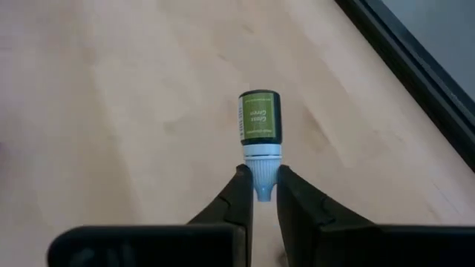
The small bottle @ (260, 101) width? [inches] Answer: Approximately 0.6 in.
i need the depth for the white cap @ (263, 154)
[inches] Answer: Approximately 3.9 in.
What is the longest measurement of the small bottle @ (260, 101)? [inches] Answer: Approximately 1.9 in.
